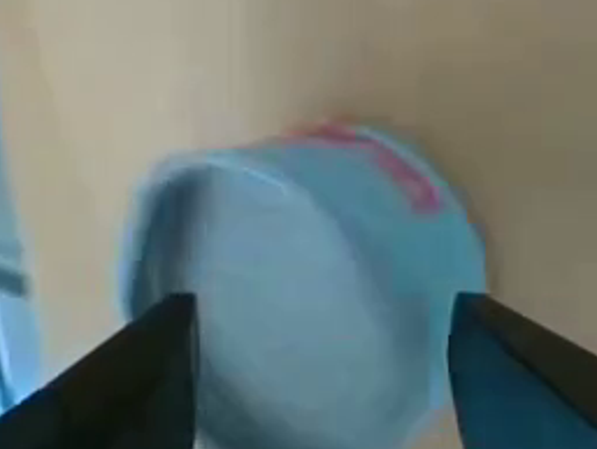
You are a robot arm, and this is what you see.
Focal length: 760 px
### Report the depth value at the pink label at column 407, row 177.
approx. 13.2cm

### Estimate depth: point column 482, row 40.
approx. 12.7cm

### Need depth of point column 128, row 187 from the camera.
approx. 18.3cm

### Quick check: how far is point column 375, row 182 from the pink label at column 407, row 177?
approx. 0.8cm

